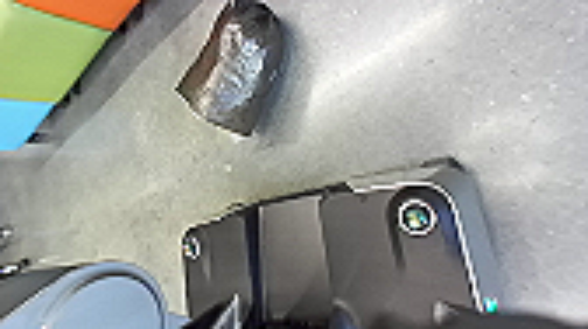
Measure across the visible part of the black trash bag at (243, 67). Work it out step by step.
True span ≈ 19.1 cm
Edge pixels: (205, 48), (270, 81)
Span in the image = √((270 - 205)² + (81 - 48)²) = 73 px
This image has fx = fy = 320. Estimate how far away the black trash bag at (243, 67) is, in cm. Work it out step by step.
Distance = focal length × true span / span in the image = 320 × 19.1 / 73 = 83.7 cm
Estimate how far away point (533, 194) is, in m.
0.635
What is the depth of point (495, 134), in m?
0.672
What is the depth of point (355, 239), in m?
0.544
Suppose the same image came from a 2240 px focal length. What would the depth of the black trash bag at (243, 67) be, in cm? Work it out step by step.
Distance = focal length × true span / span in the image = 2240 × 19.1 / 73 = 586.1 cm
